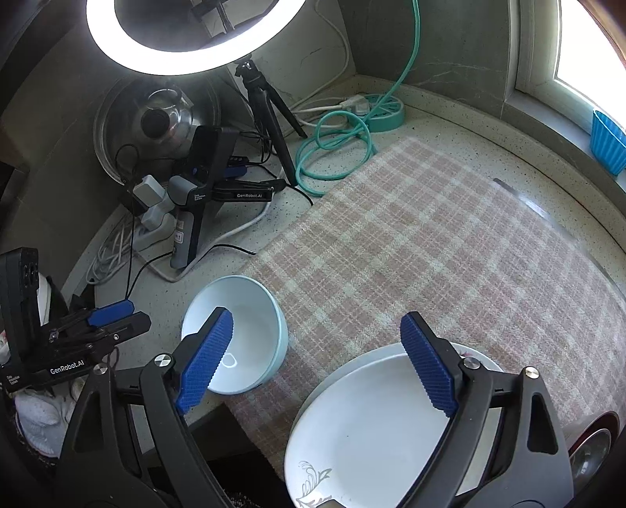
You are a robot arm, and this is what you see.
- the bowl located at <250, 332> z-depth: 21.8 cm
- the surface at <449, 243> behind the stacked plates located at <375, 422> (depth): 7.0 cm
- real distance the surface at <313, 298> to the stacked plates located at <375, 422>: 14.0 cm
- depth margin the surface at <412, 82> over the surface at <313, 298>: 13.9 cm
